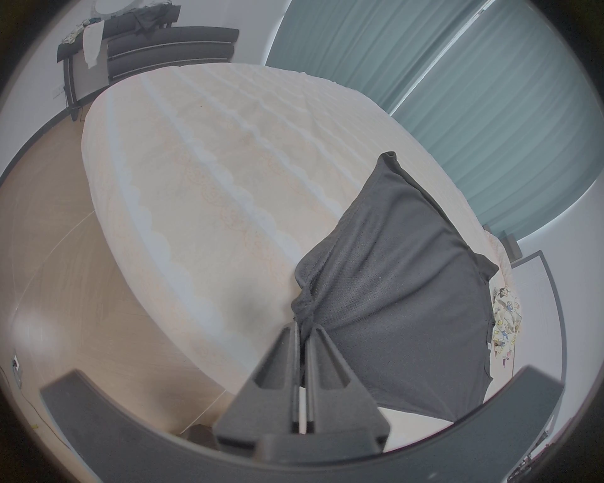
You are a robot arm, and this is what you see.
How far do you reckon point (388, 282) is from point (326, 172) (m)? They're about 0.149 meters apart.
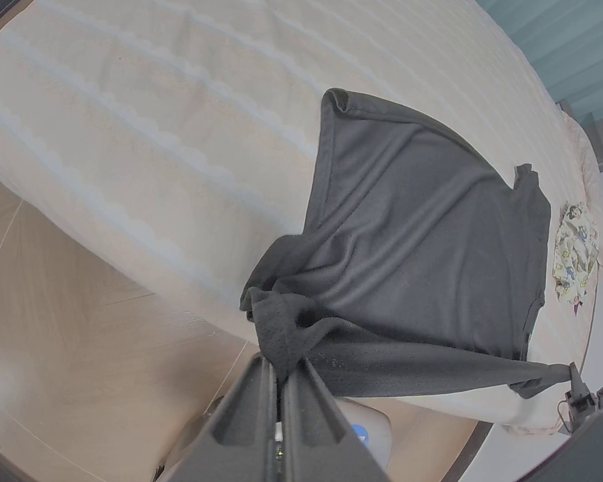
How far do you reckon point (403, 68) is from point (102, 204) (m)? They're about 0.414 meters apart.
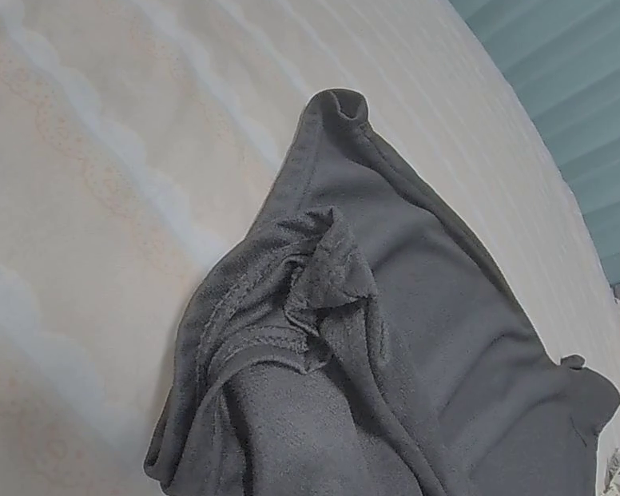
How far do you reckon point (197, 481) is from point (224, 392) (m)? They're about 0.031 meters apart.
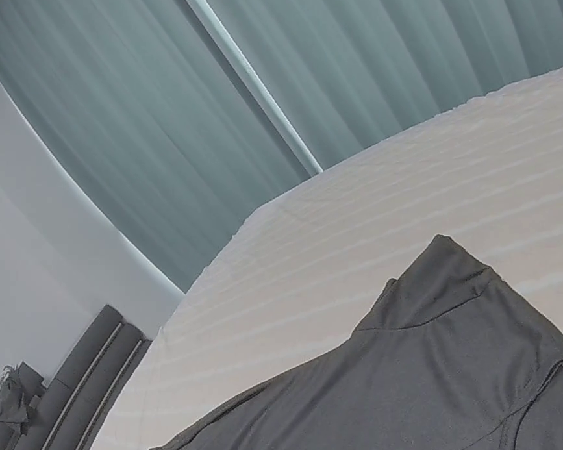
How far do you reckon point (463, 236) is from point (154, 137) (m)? They're about 1.947 meters apart.
